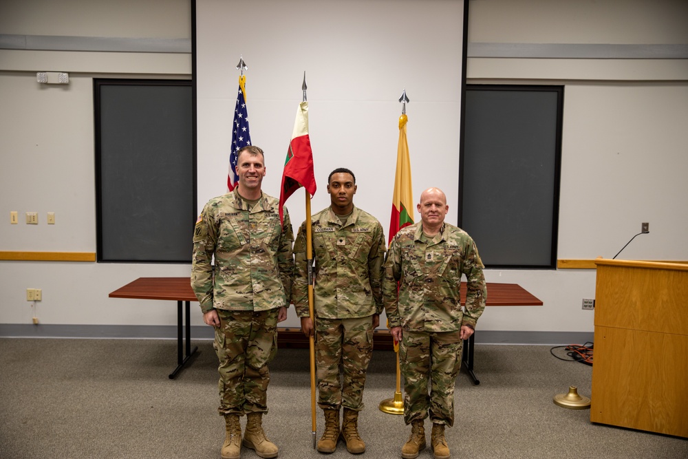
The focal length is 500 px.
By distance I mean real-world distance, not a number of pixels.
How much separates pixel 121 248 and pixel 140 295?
4.11ft

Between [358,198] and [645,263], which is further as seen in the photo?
[358,198]

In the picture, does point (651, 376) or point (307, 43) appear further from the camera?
point (307, 43)

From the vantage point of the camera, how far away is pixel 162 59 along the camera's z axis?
15.0 ft

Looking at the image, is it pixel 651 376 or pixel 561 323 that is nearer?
pixel 651 376

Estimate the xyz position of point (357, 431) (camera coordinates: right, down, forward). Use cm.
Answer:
(8, 118, 295)

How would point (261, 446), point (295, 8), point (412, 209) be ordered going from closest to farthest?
point (261, 446) → point (412, 209) → point (295, 8)

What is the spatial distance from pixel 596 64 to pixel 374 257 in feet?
10.5

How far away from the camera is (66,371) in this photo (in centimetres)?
391

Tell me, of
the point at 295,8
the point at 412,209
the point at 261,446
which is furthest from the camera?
the point at 295,8

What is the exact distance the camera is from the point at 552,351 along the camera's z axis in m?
4.57

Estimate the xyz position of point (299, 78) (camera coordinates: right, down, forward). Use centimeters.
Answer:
(-39, -131, 439)

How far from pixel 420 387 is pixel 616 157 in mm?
3258

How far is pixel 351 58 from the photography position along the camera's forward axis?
4.38 meters

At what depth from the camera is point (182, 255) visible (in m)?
4.83

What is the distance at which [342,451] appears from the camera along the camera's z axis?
2.78 meters

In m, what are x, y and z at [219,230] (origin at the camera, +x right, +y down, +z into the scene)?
(-0.66, 0.01, 2.66)

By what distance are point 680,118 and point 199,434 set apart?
15.9ft

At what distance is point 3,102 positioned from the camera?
15.2ft

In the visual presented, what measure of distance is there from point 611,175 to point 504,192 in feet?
3.18

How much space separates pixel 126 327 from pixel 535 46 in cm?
458

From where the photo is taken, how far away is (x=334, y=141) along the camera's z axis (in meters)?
4.42

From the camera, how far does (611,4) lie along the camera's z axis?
4.55m
